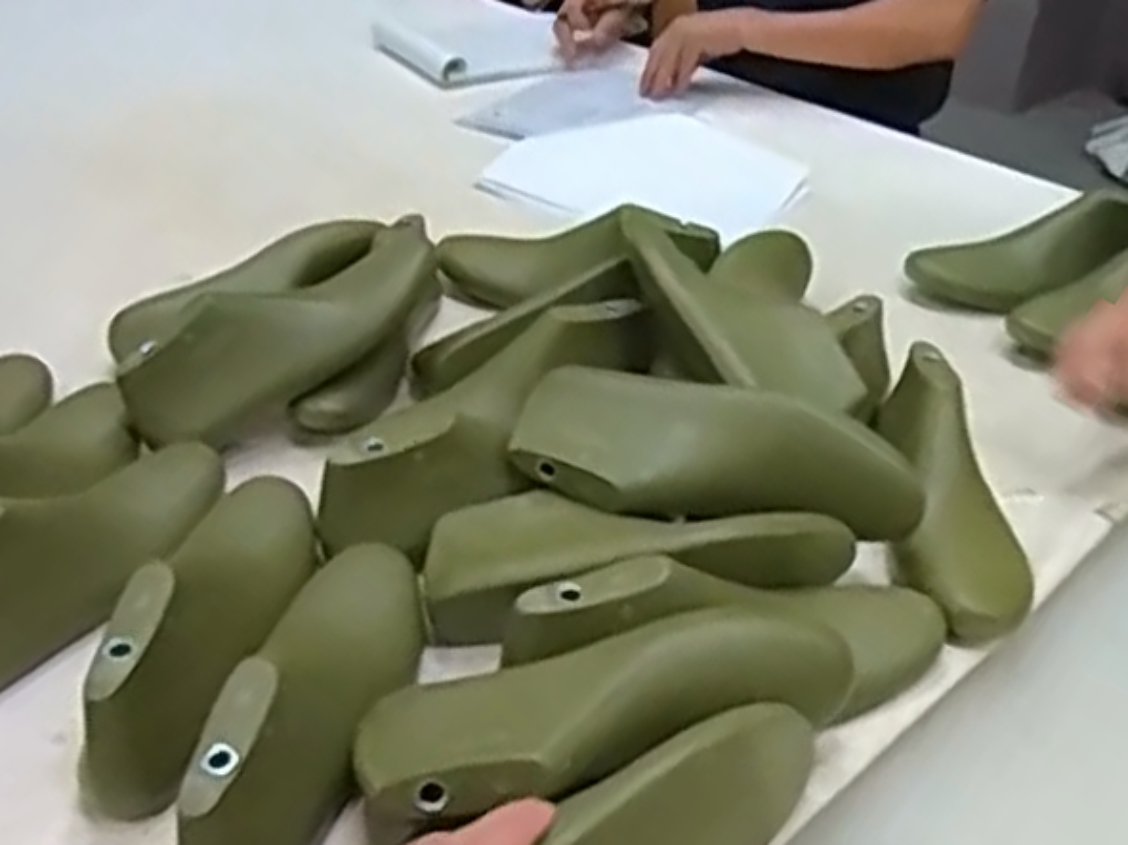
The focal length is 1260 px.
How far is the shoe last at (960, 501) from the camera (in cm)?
83.1
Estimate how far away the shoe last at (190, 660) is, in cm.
72.3
